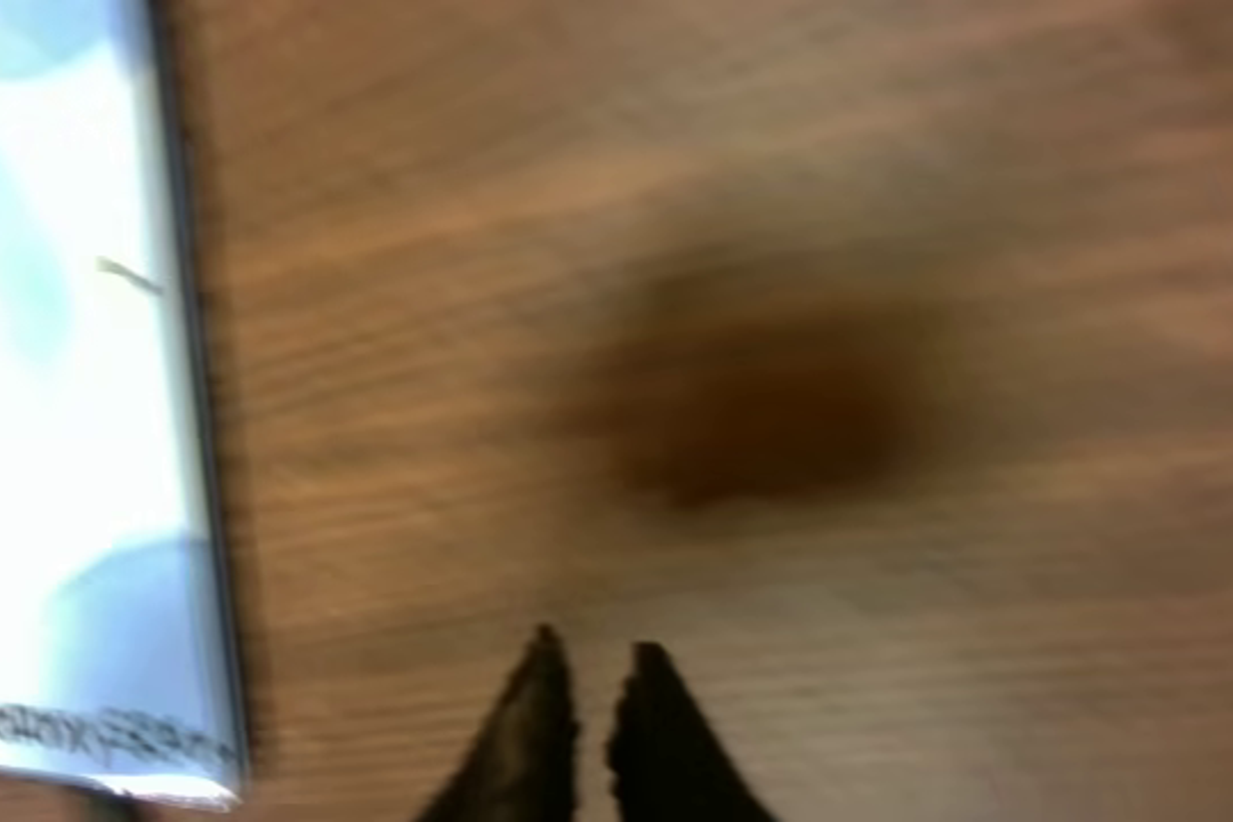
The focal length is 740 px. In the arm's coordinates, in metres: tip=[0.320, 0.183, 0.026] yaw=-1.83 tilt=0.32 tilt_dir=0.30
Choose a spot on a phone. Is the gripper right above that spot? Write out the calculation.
Phone: at (62, 567)
Going straight down, the gripper lands at: (650, 580)
Gap right in the image ≈ -0.114 m
Gap up in the image ≈ -0.006 m
Image right, in the arm's axes = (cos(yaw), sin(yaw)) = (cos(-1.83), sin(-1.83)) = (-0.256, -0.967)
Image up, in the arm's axes = (-sin(yaw), cos(yaw)) = (0.967, -0.256)
Move = gap right · image right + gap up · image up = -0.114 · (-0.256, -0.967) + (-0.006) · (0.967, -0.256) = (0.023, 0.112) m
Goal = tip + move = (0.320, 0.183) + (0.023, 0.112) = (0.343, 0.295) m
Distance to move = √(0.023² + 0.112²) = 0.114 m
Lined up (within 0.02 m)? 0.114 ≥ 0.02, so no
